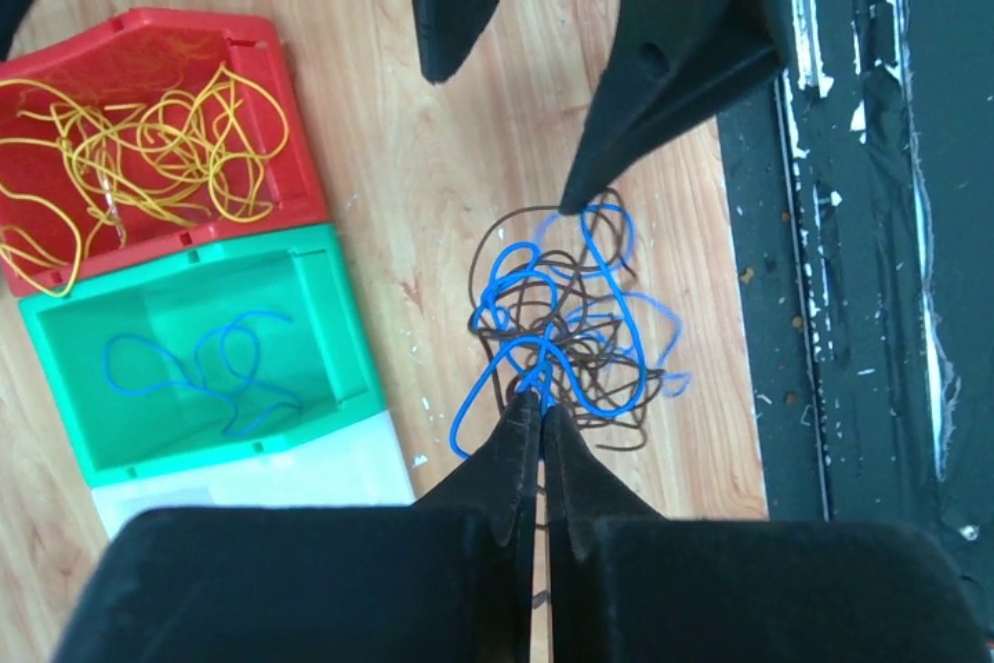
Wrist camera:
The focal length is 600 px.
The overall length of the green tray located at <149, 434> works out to 7.3 in.
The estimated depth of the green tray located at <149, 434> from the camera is 15.6 in.
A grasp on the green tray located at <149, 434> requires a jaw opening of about 4.7 in.
